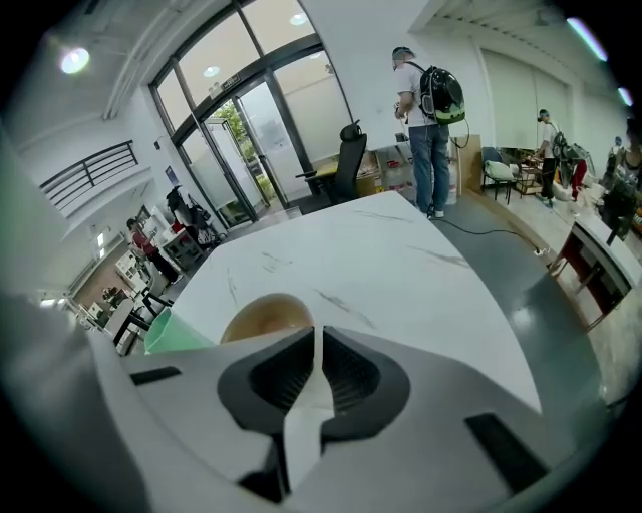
Between the point at (350, 246) and the point at (360, 287), the one lying at greater depth is the point at (350, 246).
The depth of the point at (311, 155) is eight feet.
The point at (215, 134) has a depth from the camera of seven feet.
